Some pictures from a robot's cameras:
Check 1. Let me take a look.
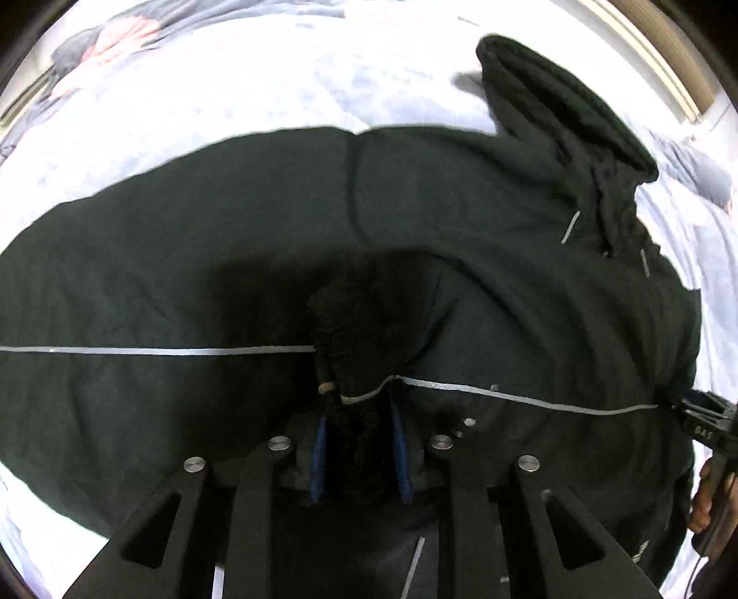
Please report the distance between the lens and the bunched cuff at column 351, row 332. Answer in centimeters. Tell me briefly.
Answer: 10.8 centimeters or so.
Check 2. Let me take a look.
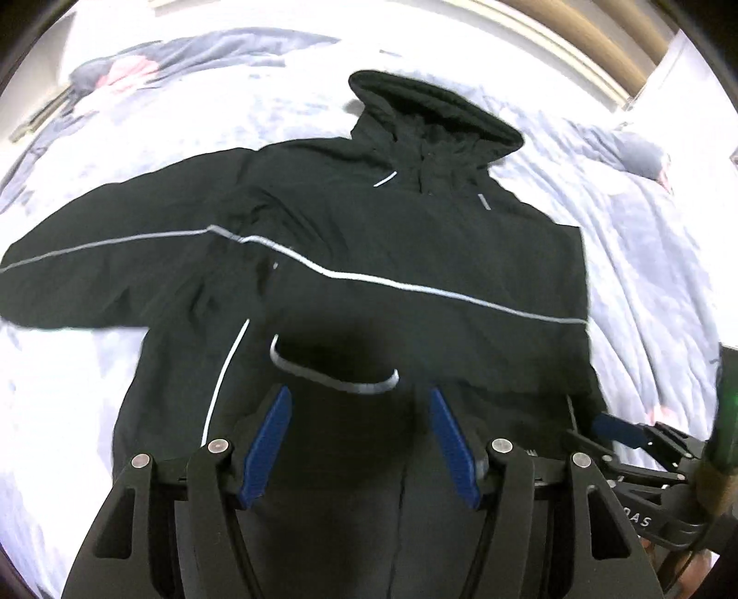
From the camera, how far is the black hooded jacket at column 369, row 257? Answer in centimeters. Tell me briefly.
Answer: Estimated at 24.7 centimeters.
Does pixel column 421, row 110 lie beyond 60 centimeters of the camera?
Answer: no
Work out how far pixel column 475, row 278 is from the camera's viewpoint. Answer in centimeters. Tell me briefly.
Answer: Somewhere near 25.9 centimeters.
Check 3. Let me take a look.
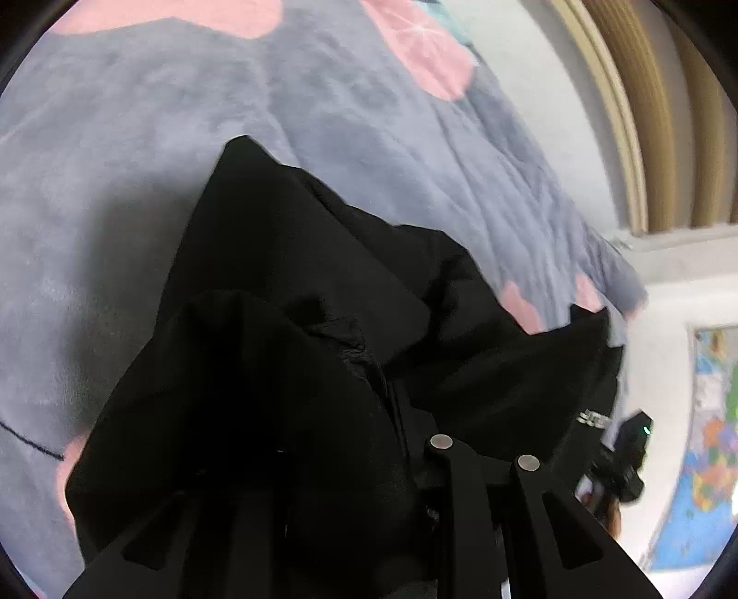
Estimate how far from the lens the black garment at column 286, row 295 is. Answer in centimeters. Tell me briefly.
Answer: I'd say 11.3 centimeters.
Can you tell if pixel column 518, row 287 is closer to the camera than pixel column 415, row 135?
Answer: no
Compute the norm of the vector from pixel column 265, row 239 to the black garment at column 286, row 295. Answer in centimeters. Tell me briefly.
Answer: Best guess: 2.5 centimeters.
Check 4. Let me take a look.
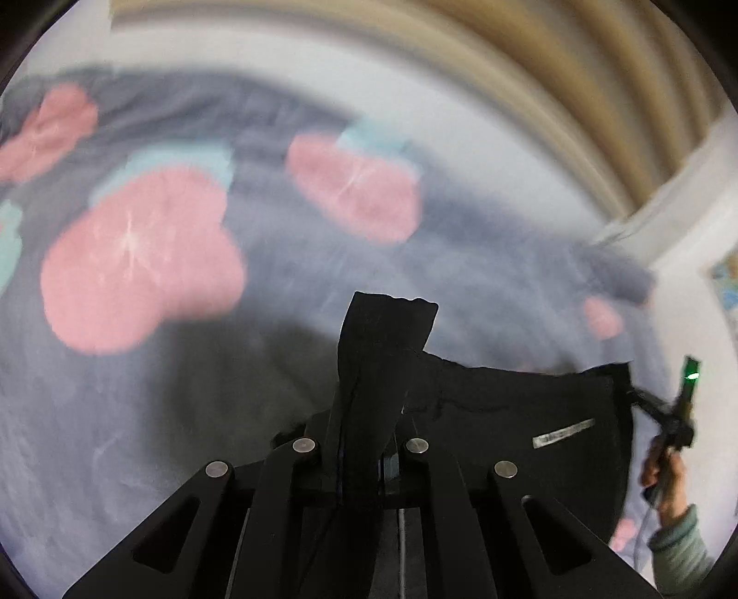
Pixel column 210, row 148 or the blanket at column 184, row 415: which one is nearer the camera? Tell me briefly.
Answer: The nearer one is the blanket at column 184, row 415.
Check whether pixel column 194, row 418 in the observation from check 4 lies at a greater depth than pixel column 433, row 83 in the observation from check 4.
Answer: no
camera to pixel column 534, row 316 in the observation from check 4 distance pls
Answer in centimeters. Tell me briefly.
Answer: Pixel column 534, row 316 in the observation from check 4 sits about 45.6 centimeters away.
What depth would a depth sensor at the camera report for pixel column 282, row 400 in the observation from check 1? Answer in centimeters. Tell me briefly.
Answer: The camera is 10.8 centimeters from pixel column 282, row 400 in the observation from check 1.
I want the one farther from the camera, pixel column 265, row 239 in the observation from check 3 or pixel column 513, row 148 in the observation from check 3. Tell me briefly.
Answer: Pixel column 513, row 148 in the observation from check 3 sits farther back.
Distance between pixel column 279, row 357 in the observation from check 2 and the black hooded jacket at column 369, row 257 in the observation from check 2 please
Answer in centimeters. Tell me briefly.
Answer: Around 11.4 centimeters.
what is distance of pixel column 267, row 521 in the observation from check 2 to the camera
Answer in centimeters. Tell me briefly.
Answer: Its depth is about 14.8 centimeters.
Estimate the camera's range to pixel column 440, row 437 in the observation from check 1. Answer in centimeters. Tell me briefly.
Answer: Around 8.1 centimeters.
